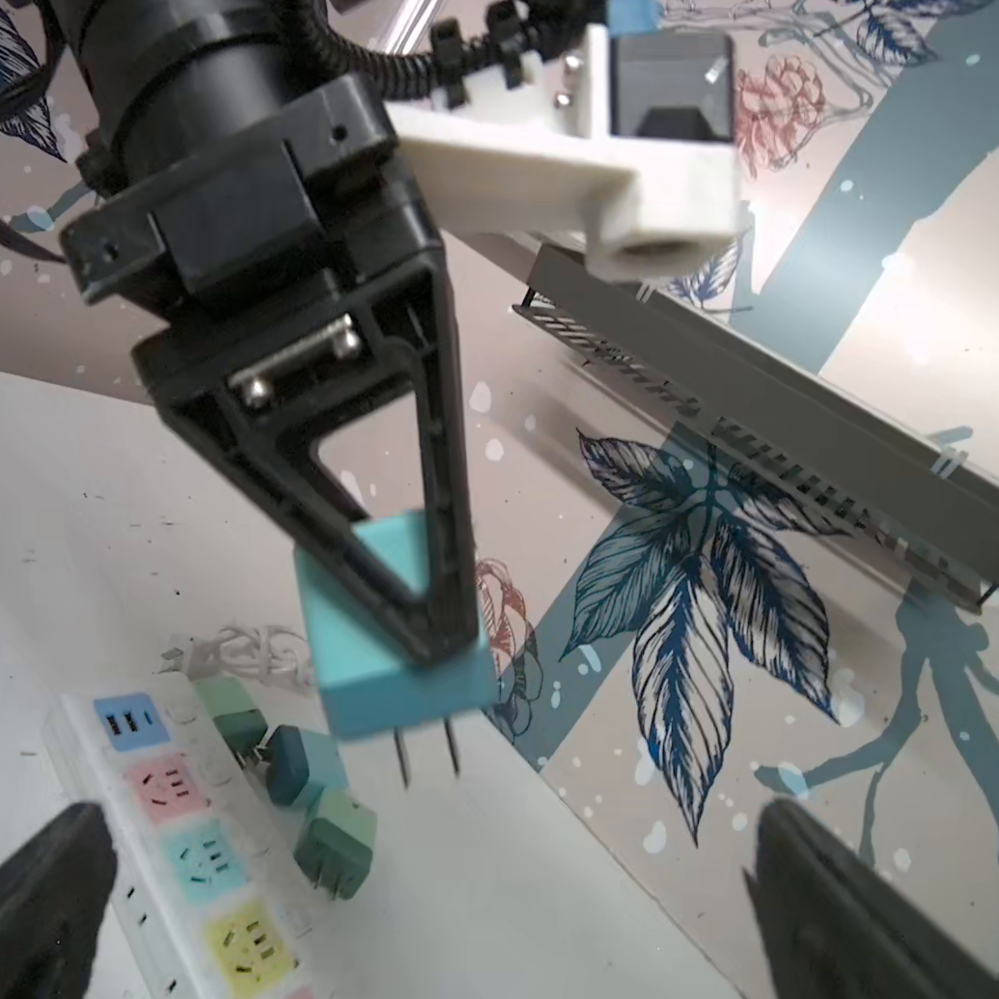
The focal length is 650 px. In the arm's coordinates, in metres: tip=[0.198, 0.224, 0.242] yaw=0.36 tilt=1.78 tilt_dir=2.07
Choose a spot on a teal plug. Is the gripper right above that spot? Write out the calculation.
Teal plug: pixel (226, 701)
Going straight down, the gripper lands: below the image
Offset right in the image ≈ -0.020 m
Offset up in the image ≈ 0.297 m
Image right, in the arm's axes = (cos(yaw), sin(yaw)) = (cos(0.36), sin(0.36)) = (0.936, 0.352)
Image up, in the arm's axes = (-sin(yaw), cos(yaw)) = (-0.352, 0.936)
Move = offset right · image right + offset up · image up = -0.020 · (0.936, 0.352) + 0.297 · (-0.352, 0.936) = (-0.123, 0.271) m
New position = tip + move = (0.198, 0.224) + (-0.123, 0.271) = (0.075, 0.495) m
Distance to move = √((-0.123)² + 0.271²) = 0.298 m
Lined up (within 0.02 m)? 0.298 ≥ 0.02, so no
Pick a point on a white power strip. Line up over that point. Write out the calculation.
White power strip: pixel (219, 910)
Going straight down, the gripper lands: below the image
Offset right in the image ≈ 0.020 m
Offset up in the image ≈ 0.168 m
Image right, in the arm's axes = (cos(yaw), sin(yaw)) = (cos(0.36), sin(0.36)) = (0.936, 0.352)
Image up, in the arm's axes = (-sin(yaw), cos(yaw)) = (-0.352, 0.936)
Move = offset right · image right + offset up · image up = 0.020 · (0.936, 0.352) + 0.168 · (-0.352, 0.936) = (-0.040, 0.164) m
New position = tip + move = (0.198, 0.224) + (-0.040, 0.164) = (0.158, 0.388) m
Distance to move = √((-0.040)² + 0.164²) = 0.169 m
Lined up before the move (within 0.02 m)? 0.169 ≥ 0.02, so no
